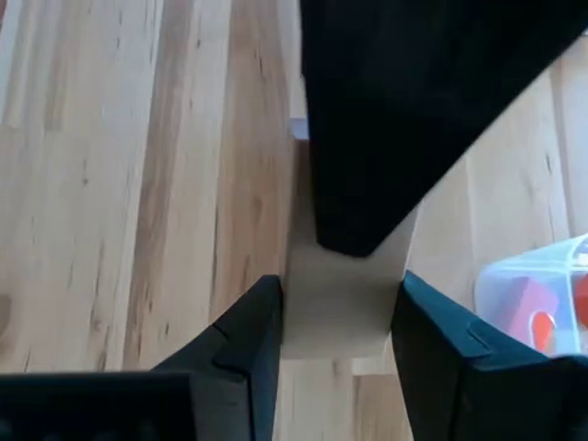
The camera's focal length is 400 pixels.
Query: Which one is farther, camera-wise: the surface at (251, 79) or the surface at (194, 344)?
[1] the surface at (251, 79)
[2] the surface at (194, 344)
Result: [1] the surface at (251, 79)
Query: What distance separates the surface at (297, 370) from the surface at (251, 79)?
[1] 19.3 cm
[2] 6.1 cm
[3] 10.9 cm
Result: [1] 19.3 cm
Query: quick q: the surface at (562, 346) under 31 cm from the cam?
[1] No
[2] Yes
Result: [2] Yes
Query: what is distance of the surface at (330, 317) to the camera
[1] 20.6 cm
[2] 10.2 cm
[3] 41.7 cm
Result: [2] 10.2 cm
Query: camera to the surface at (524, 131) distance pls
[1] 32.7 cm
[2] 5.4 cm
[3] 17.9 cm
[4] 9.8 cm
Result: [1] 32.7 cm
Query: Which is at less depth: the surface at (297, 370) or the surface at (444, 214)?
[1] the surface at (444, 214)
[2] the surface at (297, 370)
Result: [2] the surface at (297, 370)
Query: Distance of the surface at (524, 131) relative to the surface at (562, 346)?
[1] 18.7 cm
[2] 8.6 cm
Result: [1] 18.7 cm
